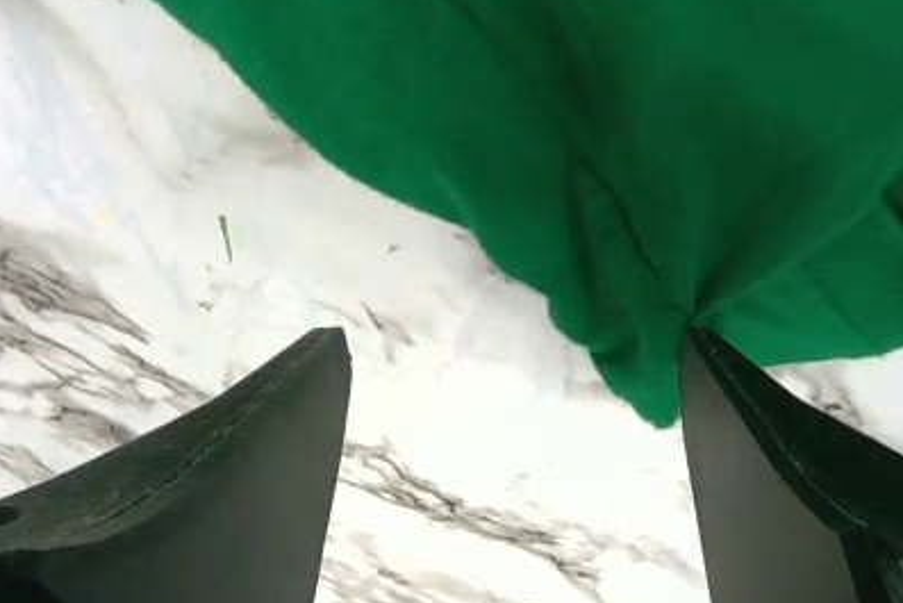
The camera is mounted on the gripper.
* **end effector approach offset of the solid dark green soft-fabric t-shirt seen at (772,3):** 3.2 centimeters.
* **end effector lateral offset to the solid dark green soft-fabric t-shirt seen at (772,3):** Right 4.0 centimeters.
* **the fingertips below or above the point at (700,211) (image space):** Below.
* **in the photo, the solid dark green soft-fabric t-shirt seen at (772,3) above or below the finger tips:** Above.
